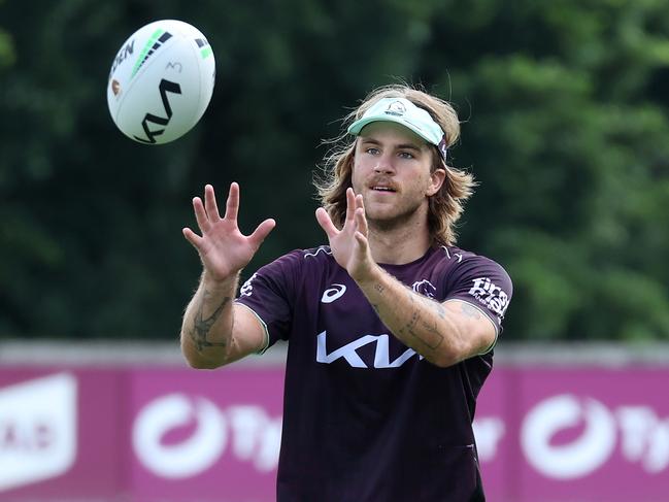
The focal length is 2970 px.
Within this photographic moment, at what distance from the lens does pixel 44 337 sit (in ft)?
134

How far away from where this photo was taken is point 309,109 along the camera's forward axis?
139ft

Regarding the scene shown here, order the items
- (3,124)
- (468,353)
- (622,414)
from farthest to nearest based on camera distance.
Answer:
(3,124) → (622,414) → (468,353)

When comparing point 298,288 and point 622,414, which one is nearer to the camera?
point 298,288

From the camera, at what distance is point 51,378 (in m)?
26.6

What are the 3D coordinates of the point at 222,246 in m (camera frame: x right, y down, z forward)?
(-0.38, -0.01, 10.04)

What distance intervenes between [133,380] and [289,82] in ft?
49.0

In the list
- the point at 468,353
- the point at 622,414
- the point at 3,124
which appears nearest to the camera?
the point at 468,353

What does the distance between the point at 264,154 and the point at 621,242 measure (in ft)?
19.8

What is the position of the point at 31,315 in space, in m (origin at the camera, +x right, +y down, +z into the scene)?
(-4.15, 0.89, 40.62)

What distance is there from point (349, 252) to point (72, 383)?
1717 centimetres

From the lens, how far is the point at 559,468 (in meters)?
27.2

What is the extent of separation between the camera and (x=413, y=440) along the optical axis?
33.0 ft

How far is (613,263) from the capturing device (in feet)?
149

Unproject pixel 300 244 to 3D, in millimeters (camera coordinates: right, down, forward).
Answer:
(-485, -88, 42344)

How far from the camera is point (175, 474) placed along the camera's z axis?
87.7ft

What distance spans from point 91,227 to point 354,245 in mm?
32471

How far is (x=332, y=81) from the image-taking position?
41.3 m

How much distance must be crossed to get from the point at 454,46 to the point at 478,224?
283cm

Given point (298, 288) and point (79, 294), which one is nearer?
point (298, 288)

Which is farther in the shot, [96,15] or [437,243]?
[96,15]

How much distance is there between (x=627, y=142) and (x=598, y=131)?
3.21 metres

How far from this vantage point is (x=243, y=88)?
41.4 metres
